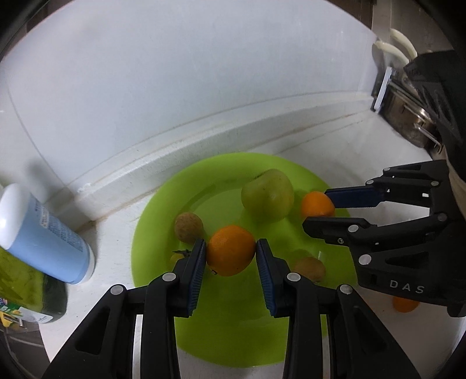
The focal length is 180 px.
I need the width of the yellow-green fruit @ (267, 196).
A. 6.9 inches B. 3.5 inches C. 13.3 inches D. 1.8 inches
D. 1.8 inches

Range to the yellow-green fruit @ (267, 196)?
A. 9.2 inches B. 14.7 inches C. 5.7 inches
C. 5.7 inches

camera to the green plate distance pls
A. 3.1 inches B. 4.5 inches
B. 4.5 inches

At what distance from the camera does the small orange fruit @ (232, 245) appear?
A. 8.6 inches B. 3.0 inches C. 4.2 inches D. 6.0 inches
C. 4.2 inches

